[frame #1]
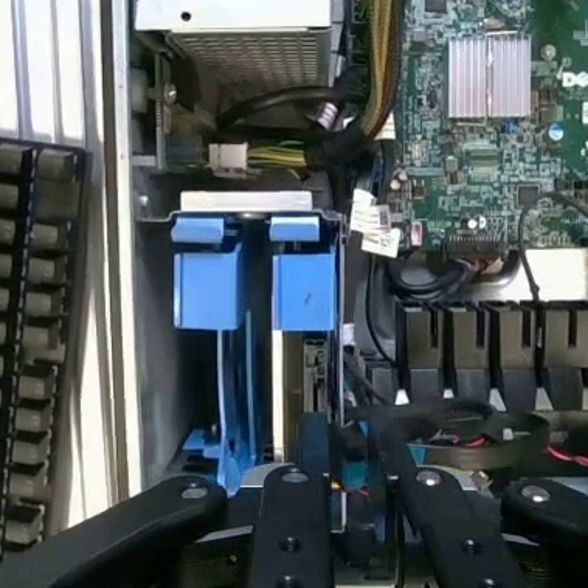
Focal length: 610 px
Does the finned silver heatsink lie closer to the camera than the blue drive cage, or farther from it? Farther.
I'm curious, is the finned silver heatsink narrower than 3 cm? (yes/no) No.
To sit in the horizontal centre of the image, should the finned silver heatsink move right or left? Left.
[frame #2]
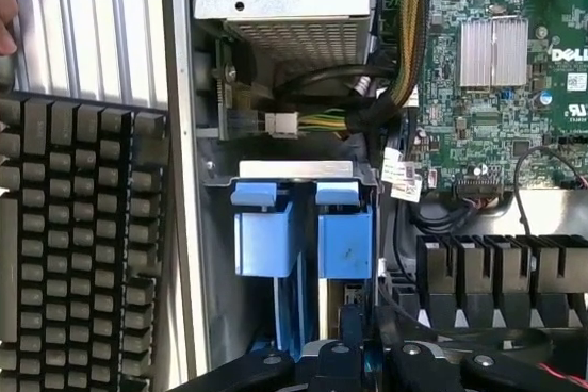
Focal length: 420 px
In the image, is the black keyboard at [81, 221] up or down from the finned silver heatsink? Down.
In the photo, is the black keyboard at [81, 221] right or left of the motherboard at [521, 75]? Left.
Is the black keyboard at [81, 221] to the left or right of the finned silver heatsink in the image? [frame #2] Left.
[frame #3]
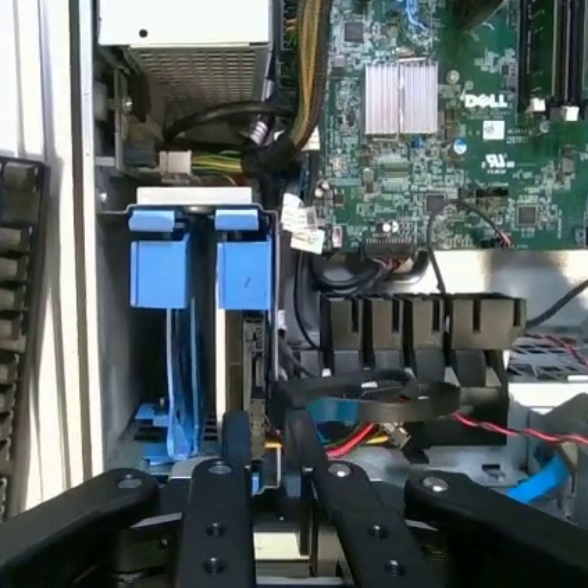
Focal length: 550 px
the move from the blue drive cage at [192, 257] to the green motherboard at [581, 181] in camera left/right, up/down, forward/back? 23.9 cm to the right, then 4.9 cm up, then 11.5 cm forward.
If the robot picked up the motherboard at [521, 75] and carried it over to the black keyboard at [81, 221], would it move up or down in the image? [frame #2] Down.
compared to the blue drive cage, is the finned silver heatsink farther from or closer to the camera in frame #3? Farther.
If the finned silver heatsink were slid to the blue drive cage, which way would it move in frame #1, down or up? Down.
